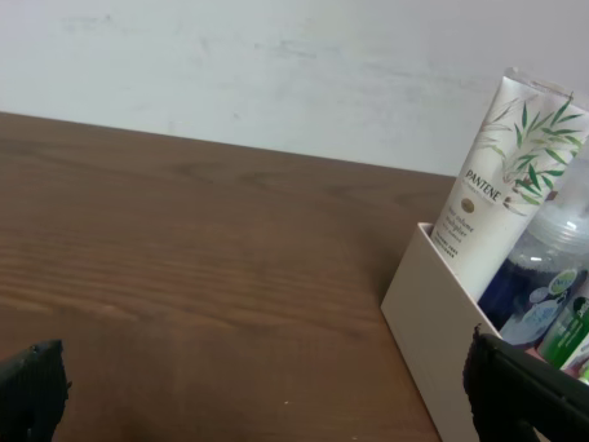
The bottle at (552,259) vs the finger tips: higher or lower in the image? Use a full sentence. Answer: The bottle at (552,259) is higher in the image.
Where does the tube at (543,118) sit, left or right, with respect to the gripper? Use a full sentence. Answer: The side of the gripper that the tube is on is the right.
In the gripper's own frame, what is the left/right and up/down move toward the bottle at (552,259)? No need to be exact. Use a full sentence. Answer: To center the bottle at (552,259) on the tool axis, the gripper moves 21 centimetres to the right and 9 centimetres down.
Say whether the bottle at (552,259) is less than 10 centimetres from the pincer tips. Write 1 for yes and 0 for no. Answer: 0
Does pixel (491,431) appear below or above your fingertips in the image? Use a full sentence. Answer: Pixel (491,431) appears below the fingertips in the image.
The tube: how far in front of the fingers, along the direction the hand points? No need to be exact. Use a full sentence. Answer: Along the gripper's pointing direction, the tube lies ahead of the fingertips by 17 centimetres.
